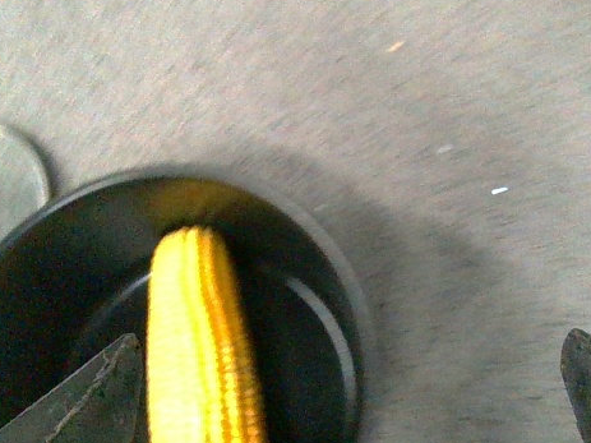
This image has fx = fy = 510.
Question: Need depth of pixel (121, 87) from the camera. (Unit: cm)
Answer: 36.2

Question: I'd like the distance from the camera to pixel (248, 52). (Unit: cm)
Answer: 36.1

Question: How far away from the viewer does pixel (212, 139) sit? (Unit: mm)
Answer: 331

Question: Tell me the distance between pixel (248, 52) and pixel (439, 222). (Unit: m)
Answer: 0.182

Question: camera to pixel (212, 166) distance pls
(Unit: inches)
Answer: 12.6

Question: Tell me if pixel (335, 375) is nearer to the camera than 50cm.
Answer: Yes.

